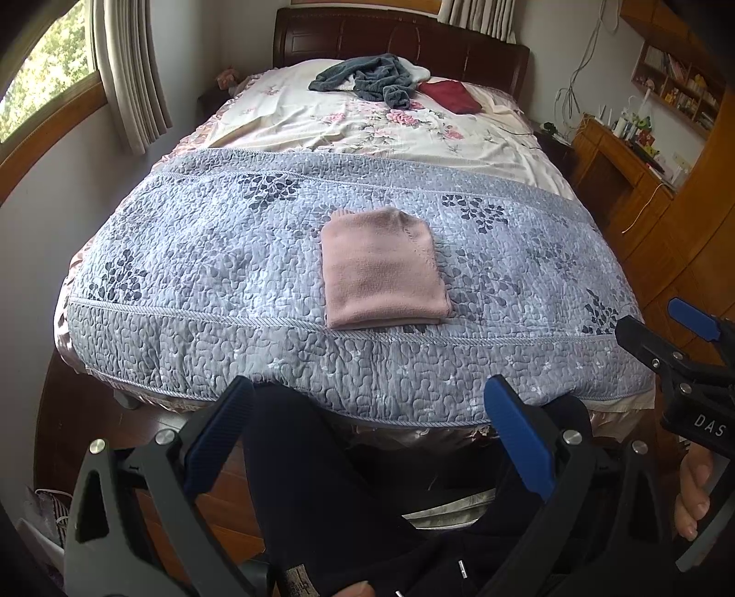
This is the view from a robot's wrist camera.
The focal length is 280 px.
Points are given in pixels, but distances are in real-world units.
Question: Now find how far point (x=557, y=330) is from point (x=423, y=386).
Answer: 34.5 cm

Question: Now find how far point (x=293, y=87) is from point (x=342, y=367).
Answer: 151.5 cm

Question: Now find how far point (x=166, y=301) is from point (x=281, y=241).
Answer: 28.5 cm

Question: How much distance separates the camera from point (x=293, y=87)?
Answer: 117.6 cm

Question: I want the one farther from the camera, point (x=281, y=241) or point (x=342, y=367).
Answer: point (x=281, y=241)

